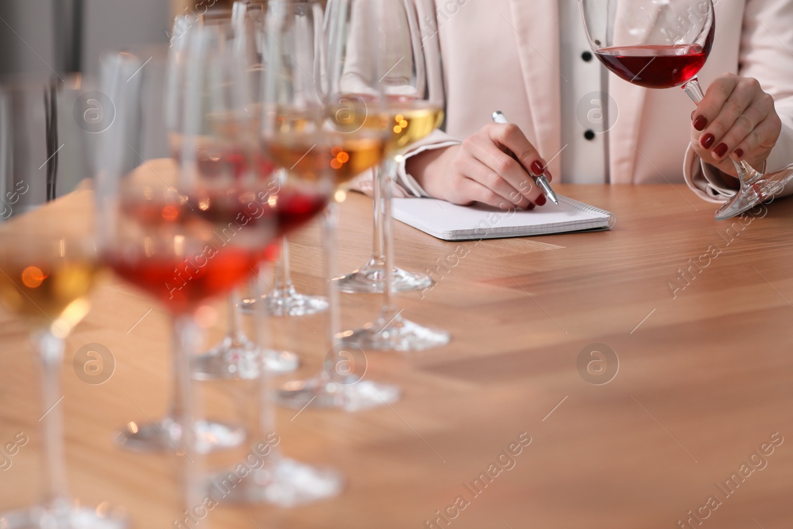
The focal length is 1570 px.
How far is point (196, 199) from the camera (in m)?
0.662
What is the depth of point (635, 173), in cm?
151.5
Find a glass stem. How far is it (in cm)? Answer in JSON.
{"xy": [188, 426], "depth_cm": 63.5}
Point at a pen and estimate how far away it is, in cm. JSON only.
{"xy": [537, 179], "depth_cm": 118.0}
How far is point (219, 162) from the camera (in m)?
0.669
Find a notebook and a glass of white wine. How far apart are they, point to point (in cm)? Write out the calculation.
Notebook: at (498, 219), depth ≈ 114.0 cm
Glass of white wine: at (391, 104), depth ≈ 86.8 cm
Gap across the image ≈ 8.8 cm
Depth gap = 114.0 − 86.8 = 27.2 cm
Straight-line distance = √(gap across the image² + depth gap²) = √(8.8² + 27.2²) = 28.6 cm
